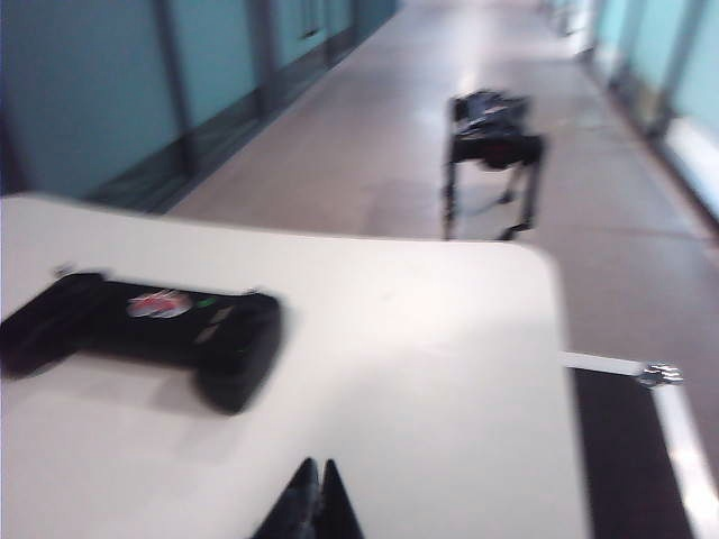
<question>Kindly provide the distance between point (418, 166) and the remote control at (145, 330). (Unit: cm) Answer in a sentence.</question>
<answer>The distance from point (418, 166) to the remote control at (145, 330) is 236.2 cm.</answer>
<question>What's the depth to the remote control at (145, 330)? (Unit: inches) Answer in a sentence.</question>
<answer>In camera coordinates, the remote control at (145, 330) has a depth of 16.1 in.</answer>
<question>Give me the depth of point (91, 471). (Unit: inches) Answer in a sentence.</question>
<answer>From the lens, point (91, 471) is about 13.2 in away.</answer>
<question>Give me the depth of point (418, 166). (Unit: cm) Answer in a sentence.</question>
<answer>From where the picture was taken, point (418, 166) is about 265.5 cm away.</answer>
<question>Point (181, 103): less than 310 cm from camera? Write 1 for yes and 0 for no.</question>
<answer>1</answer>
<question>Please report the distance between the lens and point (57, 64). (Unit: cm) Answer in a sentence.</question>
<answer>Along the camera's viewing axis, point (57, 64) is 160.4 cm out.</answer>
